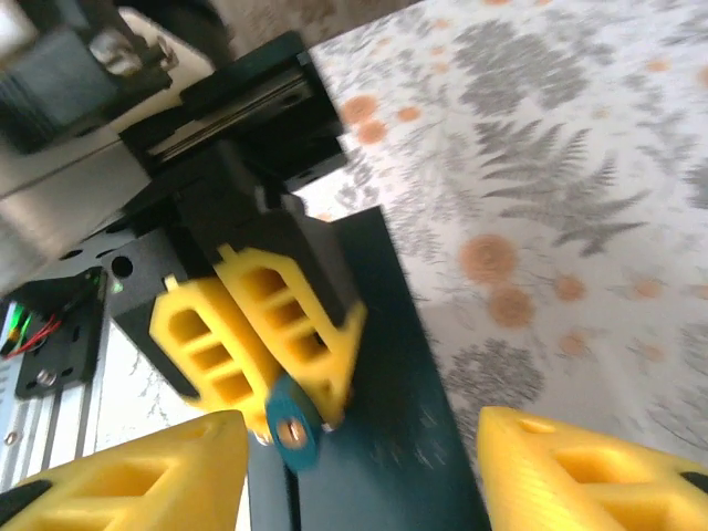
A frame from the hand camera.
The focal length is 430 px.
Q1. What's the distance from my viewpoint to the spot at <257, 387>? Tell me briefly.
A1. Roughly 11.4 centimeters.

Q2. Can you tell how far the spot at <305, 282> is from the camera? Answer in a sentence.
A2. That's 11.0 centimeters.

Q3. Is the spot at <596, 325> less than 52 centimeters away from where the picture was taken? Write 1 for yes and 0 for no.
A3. 1

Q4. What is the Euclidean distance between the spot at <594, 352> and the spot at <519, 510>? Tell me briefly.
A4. Roughly 21.9 centimeters in a straight line.

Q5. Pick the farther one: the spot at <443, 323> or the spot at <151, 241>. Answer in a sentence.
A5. The spot at <443, 323> is farther.

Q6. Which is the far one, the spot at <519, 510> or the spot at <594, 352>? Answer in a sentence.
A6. That's the spot at <594, 352>.

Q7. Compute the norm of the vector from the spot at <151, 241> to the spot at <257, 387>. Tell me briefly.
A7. ~4.7 centimeters

